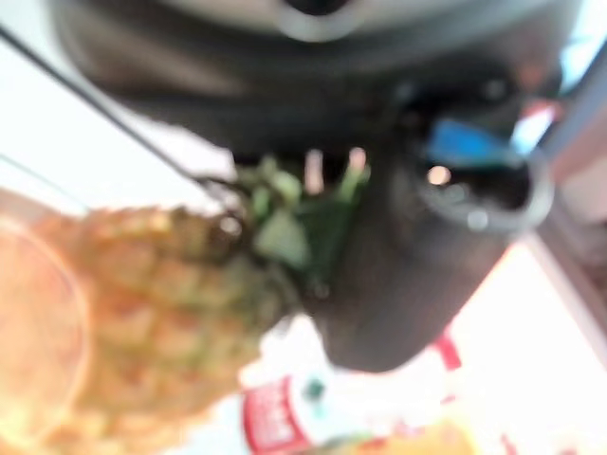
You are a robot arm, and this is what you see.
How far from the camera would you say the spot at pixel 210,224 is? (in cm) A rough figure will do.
I'd estimate 7 cm.
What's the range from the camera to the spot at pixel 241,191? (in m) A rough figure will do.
Somewhere near 0.08 m.
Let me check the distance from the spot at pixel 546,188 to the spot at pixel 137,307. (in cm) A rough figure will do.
I get 8 cm.
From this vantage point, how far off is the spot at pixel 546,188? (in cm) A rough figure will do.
About 4 cm.
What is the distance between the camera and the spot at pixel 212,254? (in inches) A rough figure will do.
It's 3 in away.
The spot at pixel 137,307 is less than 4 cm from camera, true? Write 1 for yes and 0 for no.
0
